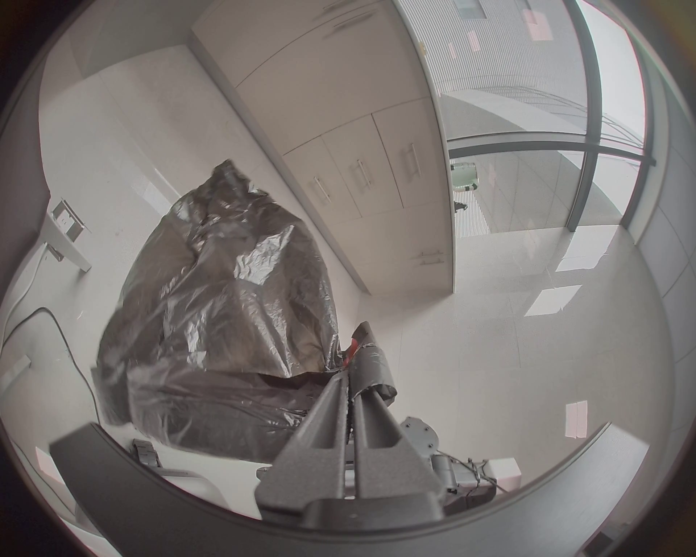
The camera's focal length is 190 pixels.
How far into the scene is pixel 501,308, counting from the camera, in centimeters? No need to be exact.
108cm.
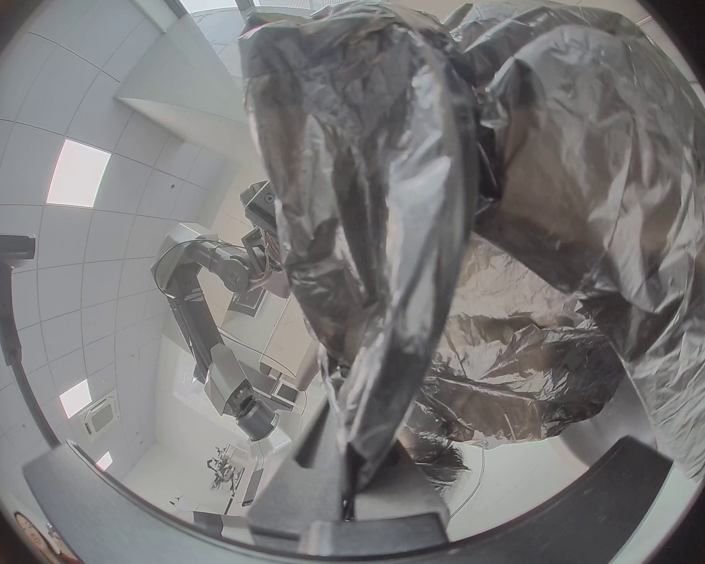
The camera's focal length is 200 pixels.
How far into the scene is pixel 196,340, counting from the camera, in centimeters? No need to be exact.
35cm.
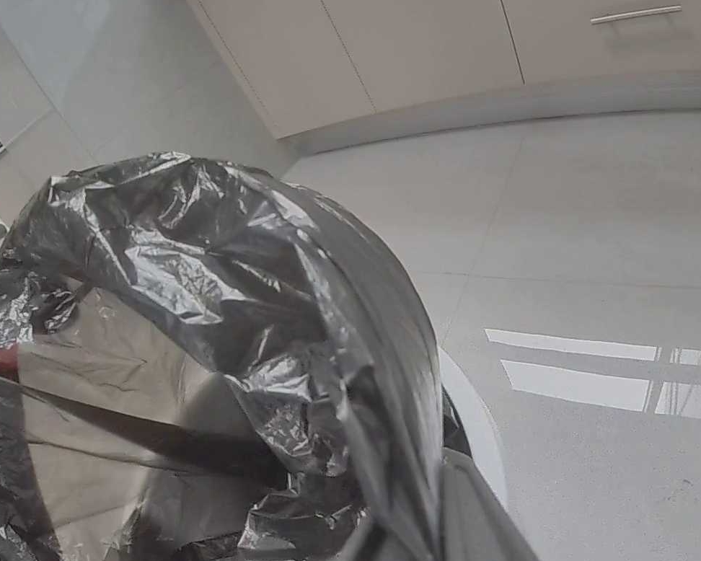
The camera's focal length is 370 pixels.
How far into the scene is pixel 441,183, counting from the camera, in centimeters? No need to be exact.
72cm.
